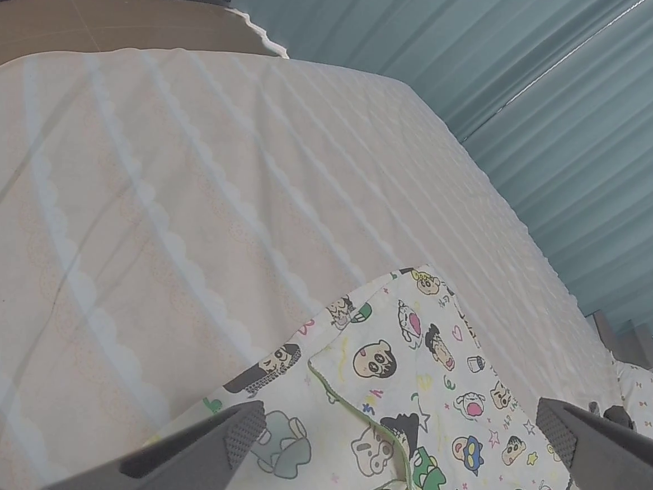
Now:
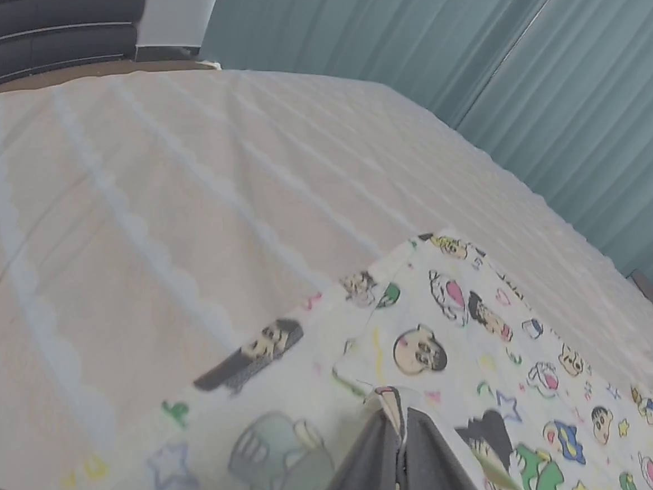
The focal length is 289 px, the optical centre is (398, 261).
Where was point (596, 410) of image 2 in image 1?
[512, 438]
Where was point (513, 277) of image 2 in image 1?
[472, 314]
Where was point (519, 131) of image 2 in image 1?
[522, 158]
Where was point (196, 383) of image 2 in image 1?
[226, 387]
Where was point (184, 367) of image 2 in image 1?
[218, 373]
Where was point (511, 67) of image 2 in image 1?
[531, 96]
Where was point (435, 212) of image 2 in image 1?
[420, 244]
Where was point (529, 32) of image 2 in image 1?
[557, 67]
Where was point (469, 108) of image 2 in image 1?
[479, 125]
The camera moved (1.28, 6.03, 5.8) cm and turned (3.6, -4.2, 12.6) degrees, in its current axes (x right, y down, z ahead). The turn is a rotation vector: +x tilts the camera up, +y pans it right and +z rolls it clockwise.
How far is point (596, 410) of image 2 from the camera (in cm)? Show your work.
Match in image 1: (512, 438)
Lens distortion: too large to triangulate
Depth by eye ≈ 26.8 cm
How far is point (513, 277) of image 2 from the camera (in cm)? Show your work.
Match in image 1: (472, 314)
Lens distortion: small
Without the rotation = (472, 314) rotated by (-3.6, 4.2, -12.6) degrees = (508, 314)
Parallax in y = 314 − 277 = 37 px
Pixels from centre = 314 − 261 = 53 px
Depth = (focal length × move down − pixels from centre × move ahead) ÷ parallax = (289 × 6.03 − 53 × 5.8) ÷ 37 = (1742.67 − 307.4) ÷ 37 = 1435.27 ÷ 37 = 38.8 cm
